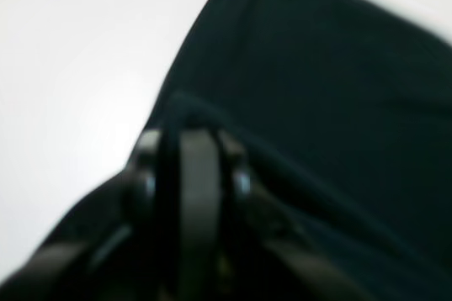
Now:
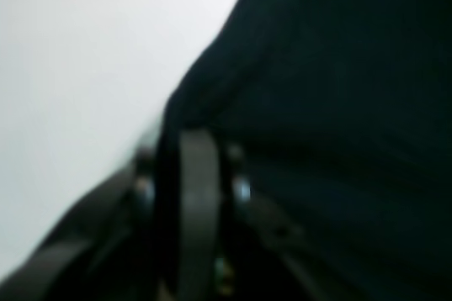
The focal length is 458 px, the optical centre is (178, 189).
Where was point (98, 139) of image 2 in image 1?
out of view
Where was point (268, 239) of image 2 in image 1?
on the gripper
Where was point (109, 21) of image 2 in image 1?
out of view
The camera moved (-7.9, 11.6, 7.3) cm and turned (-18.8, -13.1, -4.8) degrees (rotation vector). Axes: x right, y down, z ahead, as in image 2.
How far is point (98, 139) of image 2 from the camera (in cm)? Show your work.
Same point in image 1: out of view, so can't triangulate
Depth by eye ≈ 16.3 cm
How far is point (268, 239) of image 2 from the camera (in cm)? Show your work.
Same point in image 1: it moves with the camera, so can't triangulate
Depth by eye ≈ 8.8 cm
